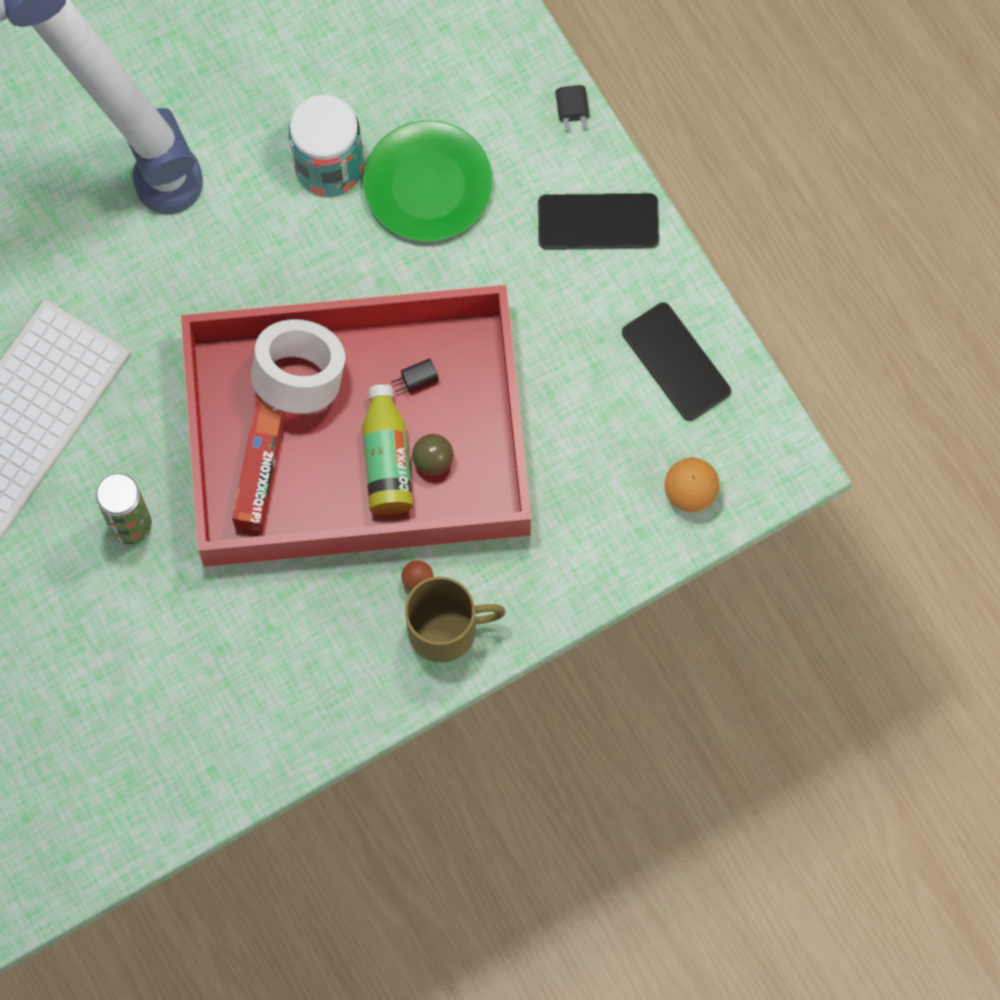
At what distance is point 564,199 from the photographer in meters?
3.899

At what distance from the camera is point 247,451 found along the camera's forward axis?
376.7 centimetres

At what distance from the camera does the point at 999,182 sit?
462.4cm

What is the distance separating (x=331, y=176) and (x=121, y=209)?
27.8 centimetres

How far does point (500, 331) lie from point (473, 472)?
0.186 metres

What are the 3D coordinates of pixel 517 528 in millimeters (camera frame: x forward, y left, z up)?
(3747, -21, -34)

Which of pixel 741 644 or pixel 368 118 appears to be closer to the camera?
pixel 368 118

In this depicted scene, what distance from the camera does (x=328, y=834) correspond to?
4.351 metres

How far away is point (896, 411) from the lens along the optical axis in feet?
14.842

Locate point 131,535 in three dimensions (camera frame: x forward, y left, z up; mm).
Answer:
(3743, 445, -43)

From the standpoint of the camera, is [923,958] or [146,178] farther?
[923,958]

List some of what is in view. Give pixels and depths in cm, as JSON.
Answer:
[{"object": "bottle", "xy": [386, 454], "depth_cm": 375.5}, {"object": "box", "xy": [258, 466], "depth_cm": 376.1}]

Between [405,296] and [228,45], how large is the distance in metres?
0.443

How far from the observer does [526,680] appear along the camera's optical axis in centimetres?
441.3

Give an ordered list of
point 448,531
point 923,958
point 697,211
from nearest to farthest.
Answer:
1. point 448,531
2. point 923,958
3. point 697,211

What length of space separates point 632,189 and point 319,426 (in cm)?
50.1

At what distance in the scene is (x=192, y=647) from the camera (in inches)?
147.48

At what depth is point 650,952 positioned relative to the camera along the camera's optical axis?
430.3 cm
